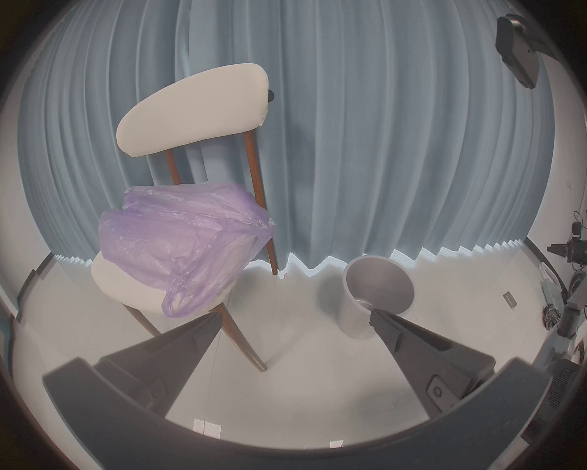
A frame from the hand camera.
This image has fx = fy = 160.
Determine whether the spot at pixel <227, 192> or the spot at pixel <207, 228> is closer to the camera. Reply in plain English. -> Weighing the spot at pixel <227, 192> against the spot at pixel <207, 228> for camera distance, the nearer is the spot at pixel <207, 228>.
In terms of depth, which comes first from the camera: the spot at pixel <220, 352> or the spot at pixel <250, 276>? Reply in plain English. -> Between the spot at pixel <220, 352> and the spot at pixel <250, 276>, the one closer to the camera is the spot at pixel <220, 352>.
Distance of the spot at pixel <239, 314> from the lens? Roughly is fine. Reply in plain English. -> The picture puts the spot at pixel <239, 314> at a depth of 23 inches.
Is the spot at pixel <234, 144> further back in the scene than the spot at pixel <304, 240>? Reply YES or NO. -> NO
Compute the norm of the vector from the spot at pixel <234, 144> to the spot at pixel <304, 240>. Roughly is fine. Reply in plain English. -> The vector from the spot at pixel <234, 144> to the spot at pixel <304, 240> has a length of 17 inches.
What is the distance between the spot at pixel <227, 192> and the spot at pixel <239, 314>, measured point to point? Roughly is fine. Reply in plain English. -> Straight-line distance, the spot at pixel <227, 192> to the spot at pixel <239, 314>: 19 inches.
